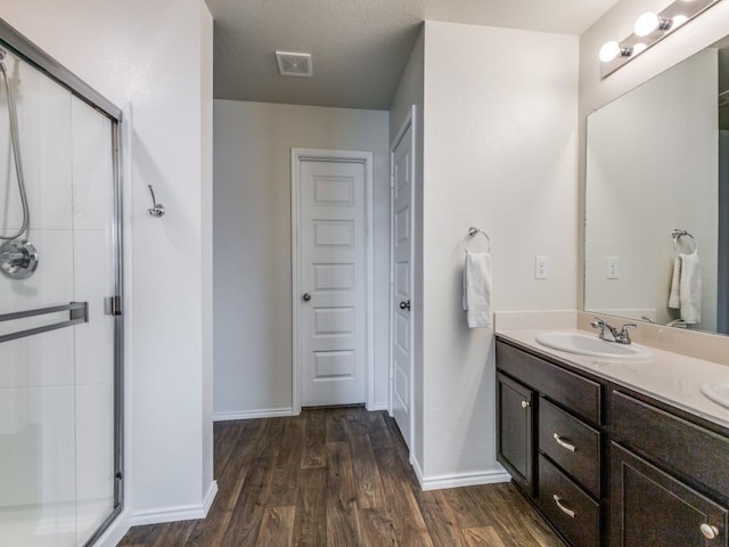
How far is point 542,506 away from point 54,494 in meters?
2.02

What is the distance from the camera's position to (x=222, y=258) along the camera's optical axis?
100 inches

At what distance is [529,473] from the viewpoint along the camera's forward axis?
59.4 inches

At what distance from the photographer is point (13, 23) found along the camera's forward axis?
4.68 ft

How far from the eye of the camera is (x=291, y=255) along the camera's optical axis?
262 centimetres

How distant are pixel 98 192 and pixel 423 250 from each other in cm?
151

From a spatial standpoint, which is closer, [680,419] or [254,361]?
[680,419]

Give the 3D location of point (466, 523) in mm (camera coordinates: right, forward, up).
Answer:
(461, 1529, -1132)

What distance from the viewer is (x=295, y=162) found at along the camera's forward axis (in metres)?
2.61

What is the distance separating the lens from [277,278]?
261 centimetres

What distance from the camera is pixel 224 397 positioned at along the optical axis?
101 inches

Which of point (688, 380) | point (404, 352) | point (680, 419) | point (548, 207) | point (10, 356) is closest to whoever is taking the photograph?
point (680, 419)

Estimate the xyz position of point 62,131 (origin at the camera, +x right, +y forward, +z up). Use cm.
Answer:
(-125, 140, 59)

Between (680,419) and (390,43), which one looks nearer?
(680,419)

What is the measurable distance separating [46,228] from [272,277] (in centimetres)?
139

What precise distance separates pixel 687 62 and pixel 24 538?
125 inches

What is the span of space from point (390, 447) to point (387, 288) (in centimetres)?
113

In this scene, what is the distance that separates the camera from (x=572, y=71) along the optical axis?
1858 mm

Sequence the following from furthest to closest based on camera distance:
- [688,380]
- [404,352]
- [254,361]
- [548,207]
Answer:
1. [254,361]
2. [404,352]
3. [548,207]
4. [688,380]

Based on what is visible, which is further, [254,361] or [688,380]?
[254,361]

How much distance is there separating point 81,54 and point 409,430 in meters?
2.50

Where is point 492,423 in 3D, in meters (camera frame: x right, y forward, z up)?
(0.69, 1.82, -0.81)

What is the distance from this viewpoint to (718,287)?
4.04 ft
